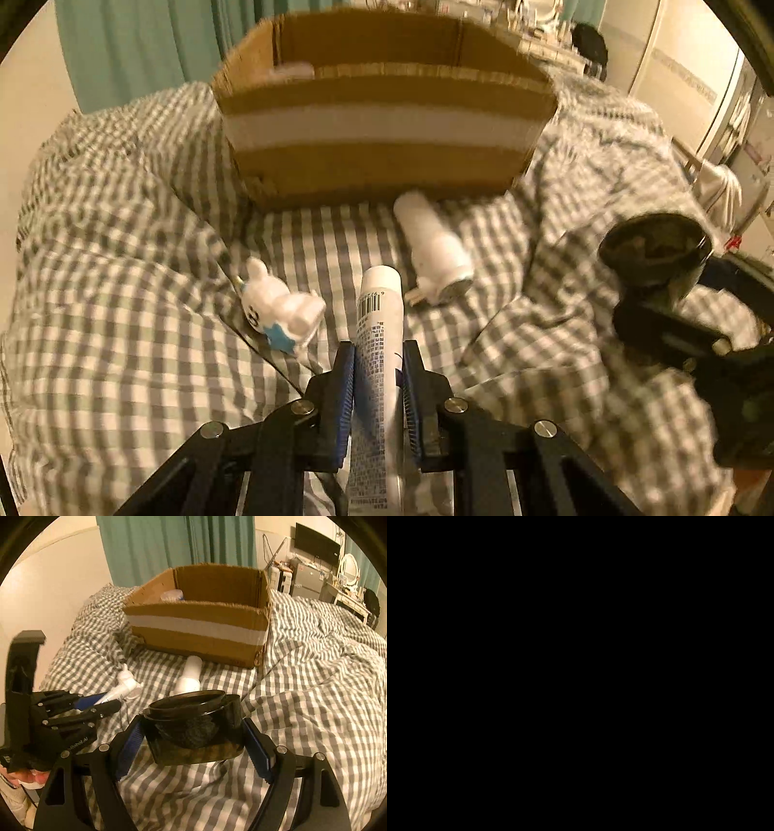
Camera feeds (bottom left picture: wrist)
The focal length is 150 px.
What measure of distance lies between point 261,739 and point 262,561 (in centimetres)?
230.8

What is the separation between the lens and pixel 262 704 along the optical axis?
19.3cm

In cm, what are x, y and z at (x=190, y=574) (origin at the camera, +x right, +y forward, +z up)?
(-0.8, 35.5, 30.0)

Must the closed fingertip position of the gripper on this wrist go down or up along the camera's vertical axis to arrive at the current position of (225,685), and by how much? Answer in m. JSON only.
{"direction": "up", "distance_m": 0.023}

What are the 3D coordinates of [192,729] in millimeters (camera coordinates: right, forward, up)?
(-1, 85, -30)

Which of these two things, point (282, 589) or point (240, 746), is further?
point (282, 589)

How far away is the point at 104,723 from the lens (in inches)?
9.57

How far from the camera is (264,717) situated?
0.616 ft

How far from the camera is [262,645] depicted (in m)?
0.23

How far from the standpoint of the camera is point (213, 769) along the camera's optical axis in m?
0.16

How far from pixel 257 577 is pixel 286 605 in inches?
6.64

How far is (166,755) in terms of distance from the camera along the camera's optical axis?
0.300ft

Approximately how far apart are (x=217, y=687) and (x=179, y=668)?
90mm

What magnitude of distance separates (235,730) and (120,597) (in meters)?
0.69

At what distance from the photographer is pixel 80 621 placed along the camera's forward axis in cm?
46.7

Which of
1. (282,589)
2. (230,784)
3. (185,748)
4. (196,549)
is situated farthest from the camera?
(196,549)

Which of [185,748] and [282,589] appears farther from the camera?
[282,589]

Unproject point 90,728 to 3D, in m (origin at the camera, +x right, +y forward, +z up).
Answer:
(-0.097, 0.110, -0.047)

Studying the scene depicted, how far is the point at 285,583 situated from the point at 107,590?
1776mm

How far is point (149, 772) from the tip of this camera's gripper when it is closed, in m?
0.11

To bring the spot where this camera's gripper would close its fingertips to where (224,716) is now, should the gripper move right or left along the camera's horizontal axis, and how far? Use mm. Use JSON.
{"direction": "right", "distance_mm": 18}

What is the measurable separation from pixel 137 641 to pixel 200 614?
181mm

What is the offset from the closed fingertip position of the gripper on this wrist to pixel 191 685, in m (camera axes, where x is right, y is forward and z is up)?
(-0.004, 0.121, 0.025)

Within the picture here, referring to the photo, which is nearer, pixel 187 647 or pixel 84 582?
pixel 187 647

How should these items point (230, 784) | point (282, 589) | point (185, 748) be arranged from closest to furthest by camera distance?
point (185, 748), point (230, 784), point (282, 589)

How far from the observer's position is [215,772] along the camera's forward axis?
15.5cm

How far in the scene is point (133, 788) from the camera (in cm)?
13.7
